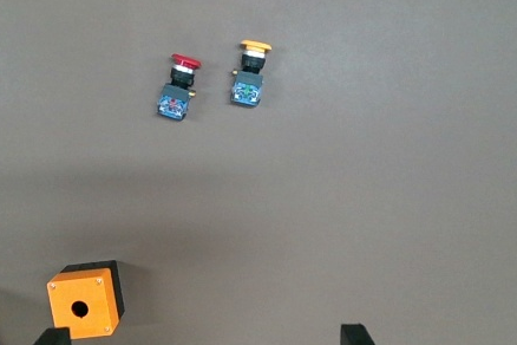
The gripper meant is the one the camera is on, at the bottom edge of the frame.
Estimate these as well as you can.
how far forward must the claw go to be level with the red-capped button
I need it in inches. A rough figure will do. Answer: 16 inches
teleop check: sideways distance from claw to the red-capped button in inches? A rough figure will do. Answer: 2 inches to the left
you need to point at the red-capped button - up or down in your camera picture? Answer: up
